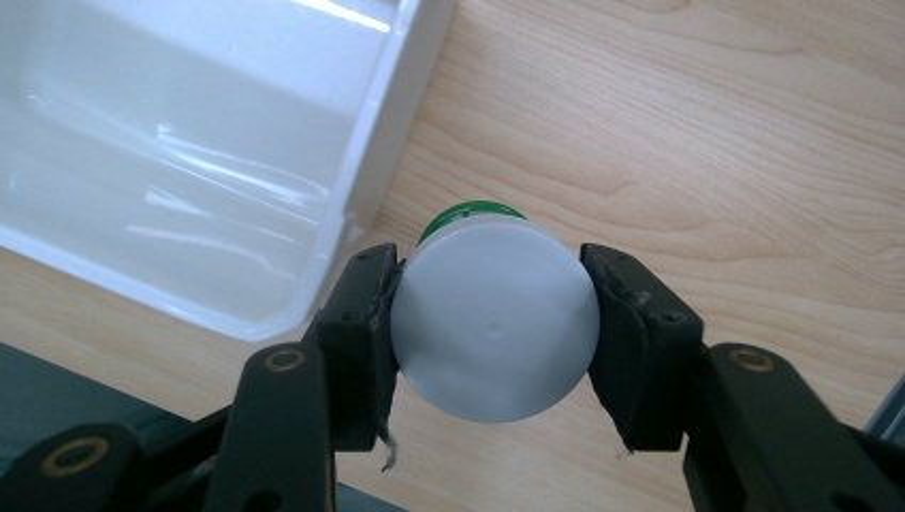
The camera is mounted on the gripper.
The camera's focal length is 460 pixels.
Input: In this image, is the small bottle near (x=491, y=316) narrower than 1.9 centimetres? (yes/no)
Output: no
